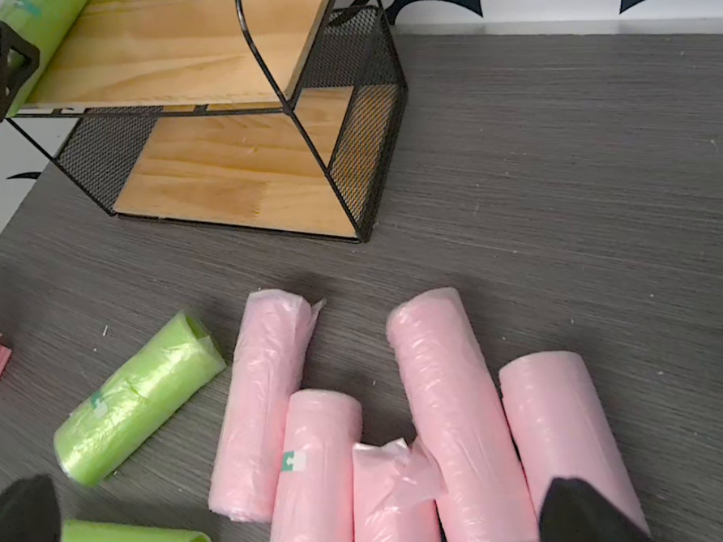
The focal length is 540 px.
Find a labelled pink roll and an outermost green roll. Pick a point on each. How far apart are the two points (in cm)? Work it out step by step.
Labelled pink roll: at (453, 397), depth: about 32.0 cm
Outermost green roll: at (151, 386), depth: about 40.9 cm
Offset across the image: about 20.4 cm
Depth offset = 40.9 - 32.0 = 8.9 cm
Distance = sqrt(offset across the image^2 + depth offset^2) = sqrt(20.4^2 + 8.9^2) = 22.3 cm
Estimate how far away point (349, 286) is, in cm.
43.6
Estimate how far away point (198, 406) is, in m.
0.432
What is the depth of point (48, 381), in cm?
50.6
